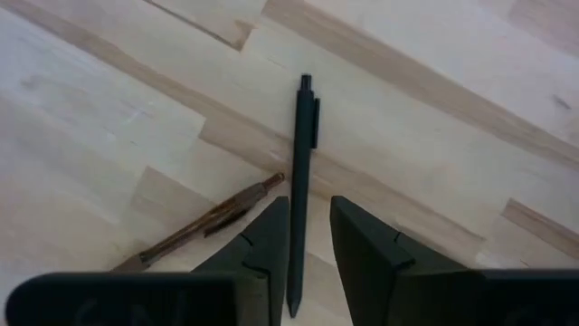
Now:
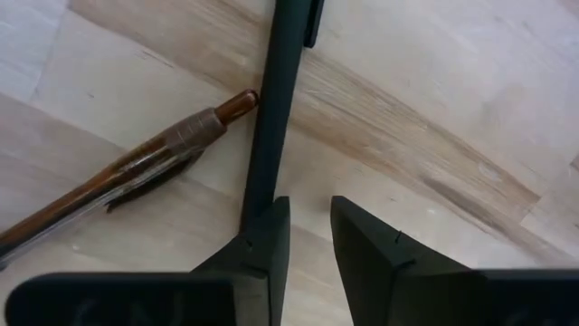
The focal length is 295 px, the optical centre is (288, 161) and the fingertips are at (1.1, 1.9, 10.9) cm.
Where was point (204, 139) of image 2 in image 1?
[256, 198]
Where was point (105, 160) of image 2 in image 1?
[205, 209]
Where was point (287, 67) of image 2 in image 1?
[303, 160]
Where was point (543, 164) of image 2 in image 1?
[478, 214]
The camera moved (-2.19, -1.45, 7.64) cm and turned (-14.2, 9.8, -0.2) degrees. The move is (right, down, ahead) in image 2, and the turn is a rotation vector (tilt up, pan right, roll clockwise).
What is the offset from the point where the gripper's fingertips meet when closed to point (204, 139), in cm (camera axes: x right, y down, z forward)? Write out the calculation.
Same point in image 1: (256, 198)
Lens distortion: small
Without the rotation = (256, 198) rotated by (14.2, -9.8, 0.2) degrees = (203, 124)
Parallax in y = 124 - 139 = -15 px
Pixels from centre = 124 - 161 = -37 px
Depth = (focal length * move down - pixels from centre * move ahead) / parallax = (295 * (-1.45) - (-37) * 7.64) / (-15) = (-427.75 - (-282.68)) / (-15) = -145.07 / (-15) = 9.7 cm
Right of the camera = (x - centre x) * depth / focal length = (204 - 288) * 9.7 / 295 = -2.8 cm
Down from the camera = (y - centre y) * depth / focal length = (139 - 161) * 9.7 / 295 = -0.7 cm
From the fingertips = (right, down, depth) - fingertips = (-2.8, -0.7, 9.7) - (1.1, 1.9, 10.9) = (-3.9, -2.6, -1.2) cm
Would the fingertips close on that exact spot? no
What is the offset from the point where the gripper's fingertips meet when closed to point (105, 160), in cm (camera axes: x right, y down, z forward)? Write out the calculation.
Same point in image 1: (205, 209)
Lens distortion: small
Without the rotation = (205, 209) rotated by (14.2, -9.8, 0.2) degrees = (148, 136)
Parallax in x = 148 - 105 = 43 px
Pixels from centre = 148 - 288 = -140 px
Depth = (focal length * move right - pixels from centre * move ahead) / parallax = (295 * (-2.19) - (-140) * 7.64) / 43 = (-646.05 - (-1069.6)) / 43 = 423.55 / 43 = 9.8 cm
Right of the camera = (x - centre x) * depth / focal length = (105 - 288) * 9.8 / 295 = -6.1 cm
Down from the camera = (y - centre y) * depth / focal length = (160 - 161) * 9.8 / 295 = 0.0 cm
From the fingertips = (right, down, depth) - fingertips = (-6.1, 0.0, 9.8) - (1.1, 1.9, 10.9) = (-7.2, -1.9, -1.1) cm
Would the fingertips close on that exact spot? no
